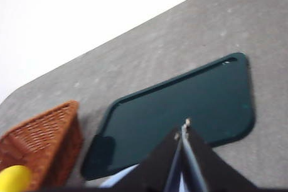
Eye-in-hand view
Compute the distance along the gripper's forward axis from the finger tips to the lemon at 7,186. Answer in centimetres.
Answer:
19.8
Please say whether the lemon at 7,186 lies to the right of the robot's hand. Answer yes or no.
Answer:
No.
